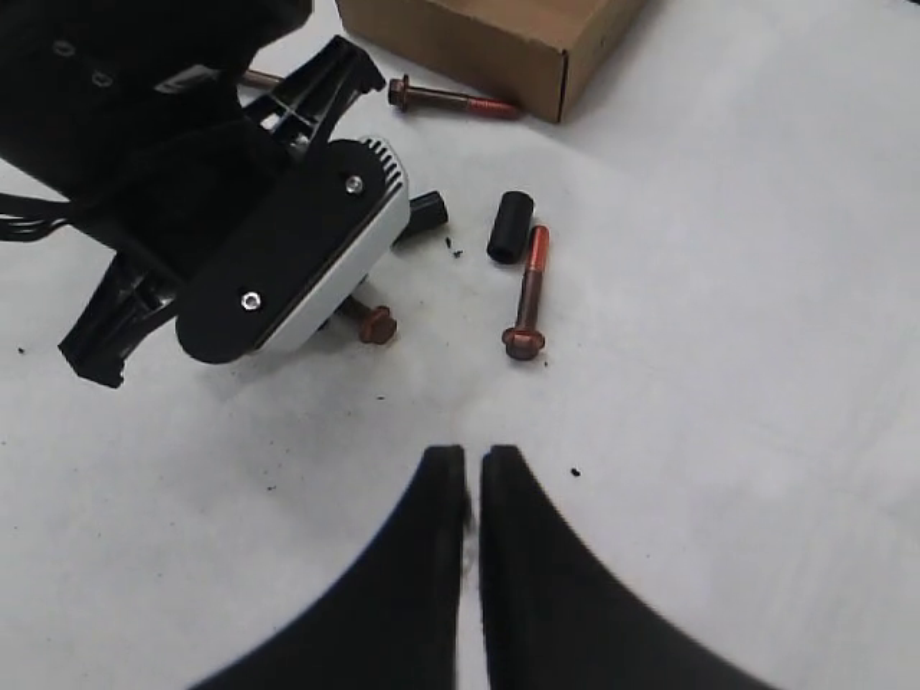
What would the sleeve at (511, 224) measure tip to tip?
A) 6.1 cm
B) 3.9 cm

B

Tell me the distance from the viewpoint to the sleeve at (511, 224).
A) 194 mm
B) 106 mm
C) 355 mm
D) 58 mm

C

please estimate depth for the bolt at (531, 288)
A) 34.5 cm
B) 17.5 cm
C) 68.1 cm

A

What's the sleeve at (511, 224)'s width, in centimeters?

1.9 cm

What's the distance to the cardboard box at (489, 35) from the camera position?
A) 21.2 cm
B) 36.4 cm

B

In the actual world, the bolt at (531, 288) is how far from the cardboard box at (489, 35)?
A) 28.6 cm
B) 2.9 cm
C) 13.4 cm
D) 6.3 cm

C

